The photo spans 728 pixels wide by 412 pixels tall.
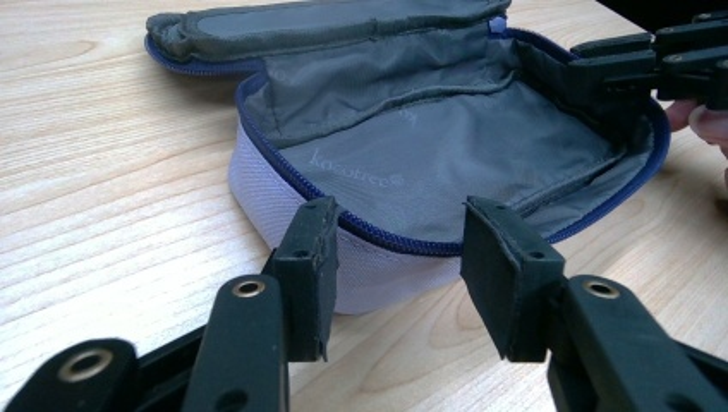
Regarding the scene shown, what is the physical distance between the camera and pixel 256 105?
0.164 metres

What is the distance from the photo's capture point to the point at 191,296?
13.2 centimetres

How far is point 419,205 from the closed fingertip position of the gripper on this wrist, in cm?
5.9

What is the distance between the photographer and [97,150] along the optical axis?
0.524ft

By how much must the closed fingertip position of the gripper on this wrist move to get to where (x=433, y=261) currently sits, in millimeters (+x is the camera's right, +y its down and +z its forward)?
(11, 11, 2)

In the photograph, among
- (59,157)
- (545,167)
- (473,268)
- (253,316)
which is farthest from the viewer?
(545,167)

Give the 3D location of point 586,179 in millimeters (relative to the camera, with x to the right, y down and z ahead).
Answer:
(113, -13, 186)

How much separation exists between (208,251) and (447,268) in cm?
9.0

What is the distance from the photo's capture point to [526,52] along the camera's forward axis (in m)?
0.243

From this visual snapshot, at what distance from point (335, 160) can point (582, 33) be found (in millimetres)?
332

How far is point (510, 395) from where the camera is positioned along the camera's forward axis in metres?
0.132

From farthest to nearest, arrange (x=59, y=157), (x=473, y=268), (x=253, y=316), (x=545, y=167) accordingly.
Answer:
(x=545, y=167) → (x=59, y=157) → (x=473, y=268) → (x=253, y=316)

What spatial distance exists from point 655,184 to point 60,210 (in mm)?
314

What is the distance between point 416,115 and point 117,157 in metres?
0.147

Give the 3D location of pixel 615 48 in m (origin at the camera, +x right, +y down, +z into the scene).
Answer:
(0.144, -0.089, 0.210)

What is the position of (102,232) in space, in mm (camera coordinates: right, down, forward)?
(-97, 10, 138)

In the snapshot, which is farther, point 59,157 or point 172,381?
point 59,157

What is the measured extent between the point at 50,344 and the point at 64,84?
0.423 ft

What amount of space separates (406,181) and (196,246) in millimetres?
95

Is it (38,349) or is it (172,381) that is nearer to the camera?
(172,381)

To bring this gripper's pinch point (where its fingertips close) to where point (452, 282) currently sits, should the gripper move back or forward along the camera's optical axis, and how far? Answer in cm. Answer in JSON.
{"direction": "forward", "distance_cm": 4.1}

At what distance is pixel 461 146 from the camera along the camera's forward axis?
0.198m

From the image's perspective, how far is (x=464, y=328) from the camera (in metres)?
0.144

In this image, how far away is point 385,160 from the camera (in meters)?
0.183

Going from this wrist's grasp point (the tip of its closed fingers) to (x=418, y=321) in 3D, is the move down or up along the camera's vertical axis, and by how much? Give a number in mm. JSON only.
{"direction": "down", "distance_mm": 38}

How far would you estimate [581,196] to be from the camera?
17.2cm

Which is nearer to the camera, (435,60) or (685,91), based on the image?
(685,91)
